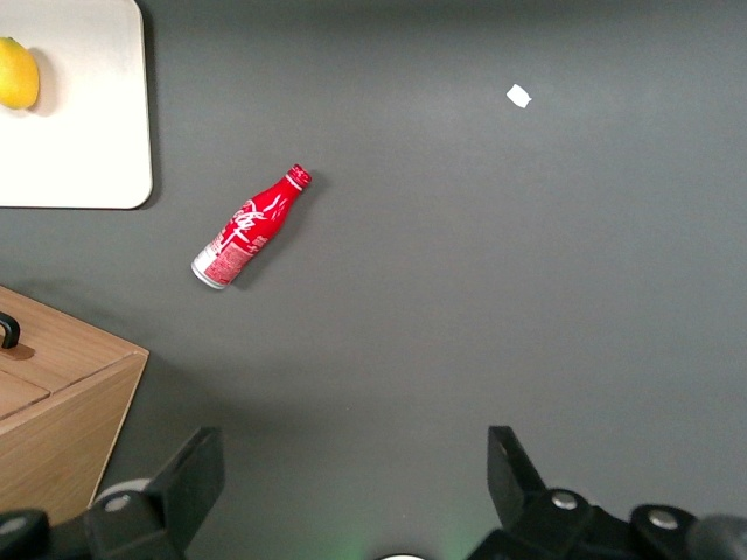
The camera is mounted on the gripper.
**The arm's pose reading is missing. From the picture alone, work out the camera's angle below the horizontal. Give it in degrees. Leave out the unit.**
81

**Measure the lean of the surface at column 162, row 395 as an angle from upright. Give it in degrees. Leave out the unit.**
90

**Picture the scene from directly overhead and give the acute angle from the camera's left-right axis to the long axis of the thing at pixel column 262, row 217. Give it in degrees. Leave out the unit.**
45

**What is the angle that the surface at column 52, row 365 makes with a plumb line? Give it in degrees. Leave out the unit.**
6

